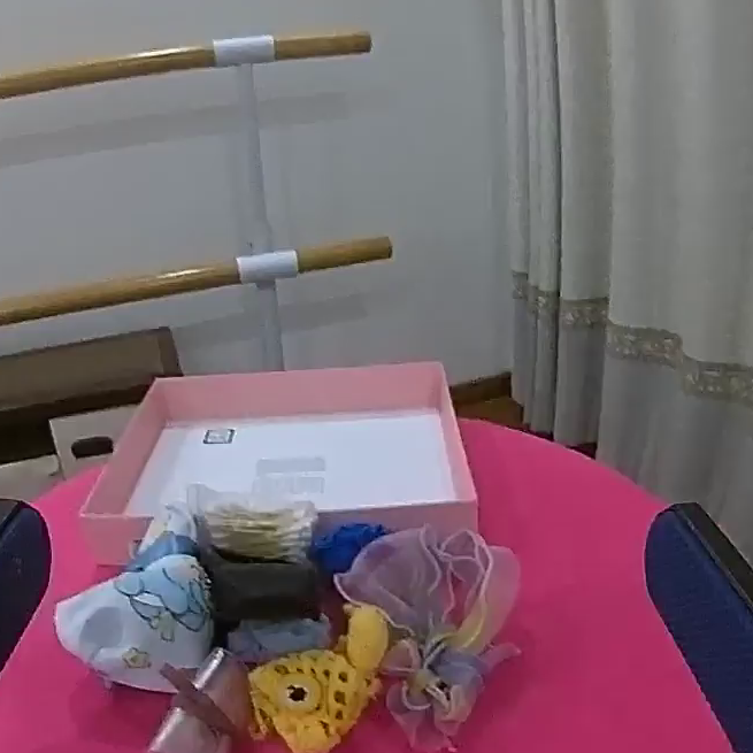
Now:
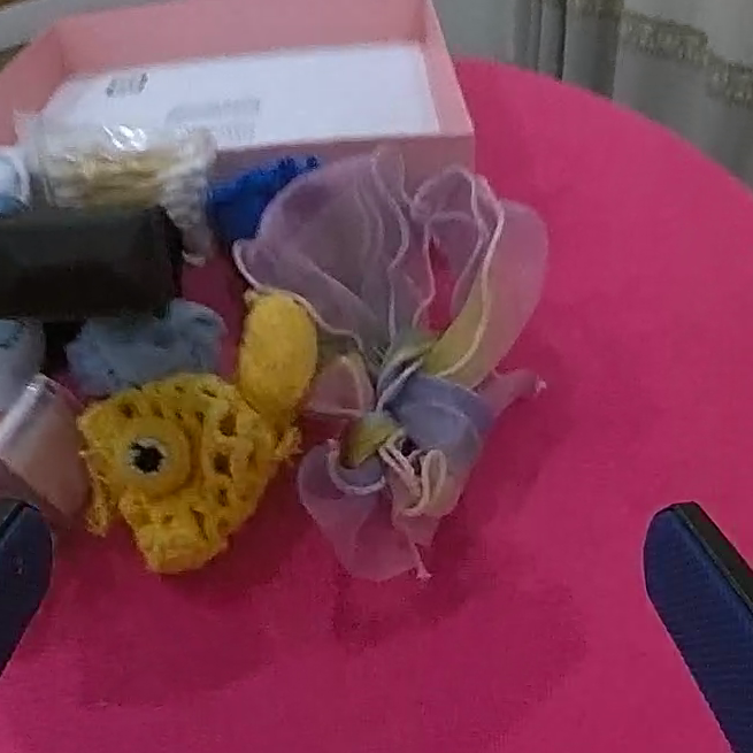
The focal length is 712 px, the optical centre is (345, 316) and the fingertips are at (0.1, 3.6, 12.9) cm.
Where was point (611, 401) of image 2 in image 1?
[564, 654]
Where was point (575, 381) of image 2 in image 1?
[540, 644]
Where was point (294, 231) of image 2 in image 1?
[372, 570]
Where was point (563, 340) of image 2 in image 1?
[533, 621]
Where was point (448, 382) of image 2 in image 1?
[463, 652]
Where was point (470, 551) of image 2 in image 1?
[481, 737]
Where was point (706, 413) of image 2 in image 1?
[625, 659]
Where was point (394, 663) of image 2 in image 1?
out of view
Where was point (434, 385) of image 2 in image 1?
[455, 654]
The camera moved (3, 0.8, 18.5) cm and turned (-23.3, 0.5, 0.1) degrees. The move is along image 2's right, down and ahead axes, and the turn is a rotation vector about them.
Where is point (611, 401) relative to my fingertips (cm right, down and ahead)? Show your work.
In image 1: (564, 654)
Lens distortion: too large to triangulate
Depth by eye ≈ 24.7 cm
Right of the camera ≈ 9.7 cm
Down from the camera ≈ 3.1 cm
From the fingertips = (right, down, depth) - fingertips = (9.7, 3.1, 24.7) - (0.1, 3.6, 12.9) = (9.6, -0.5, 11.8) cm
Between the fingers? no
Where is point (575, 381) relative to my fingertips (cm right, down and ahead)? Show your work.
In image 1: (540, 644)
Lens distortion: too large to triangulate
Depth by eye ≈ 25.5 cm
Right of the camera ≈ 8.6 cm
Down from the camera ≈ 2.4 cm
From the fingertips = (right, down, depth) - fingertips = (8.6, 2.4, 25.5) - (0.1, 3.6, 12.9) = (8.5, -1.2, 12.6) cm
Between the fingers? no
